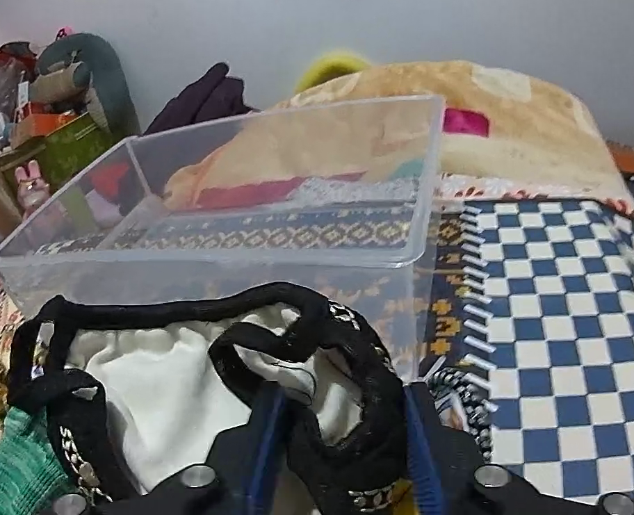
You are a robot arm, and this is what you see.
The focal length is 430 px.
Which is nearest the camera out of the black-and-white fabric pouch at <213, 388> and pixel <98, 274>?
The black-and-white fabric pouch at <213, 388>.
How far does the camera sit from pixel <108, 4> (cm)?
Maybe 146.0cm.
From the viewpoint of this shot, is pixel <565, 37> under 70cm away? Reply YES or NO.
NO
